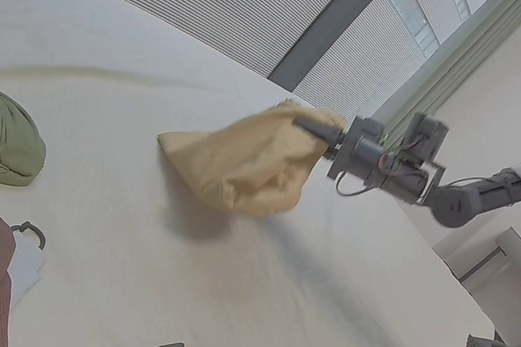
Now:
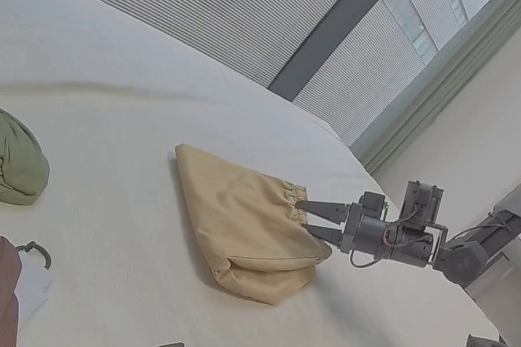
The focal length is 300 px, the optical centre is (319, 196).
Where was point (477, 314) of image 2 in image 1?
[473, 307]
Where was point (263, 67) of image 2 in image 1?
[263, 58]
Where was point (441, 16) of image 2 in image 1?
[444, 10]
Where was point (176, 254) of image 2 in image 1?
[171, 237]
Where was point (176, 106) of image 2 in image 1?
[175, 93]
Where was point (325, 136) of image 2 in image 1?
hidden
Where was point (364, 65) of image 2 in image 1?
[364, 57]
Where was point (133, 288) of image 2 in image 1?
[126, 270]
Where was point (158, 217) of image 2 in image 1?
[153, 200]
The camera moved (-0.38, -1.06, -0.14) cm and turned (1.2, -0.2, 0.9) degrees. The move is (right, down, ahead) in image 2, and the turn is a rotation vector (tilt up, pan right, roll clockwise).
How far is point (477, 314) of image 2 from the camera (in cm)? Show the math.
Same point in image 1: (473, 307)
Lens distortion: too large to triangulate
Depth ≈ 106.1 cm
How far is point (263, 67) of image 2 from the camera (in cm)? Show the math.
Same point in image 1: (263, 58)
Lens distortion: too large to triangulate
Depth ≈ 148.8 cm
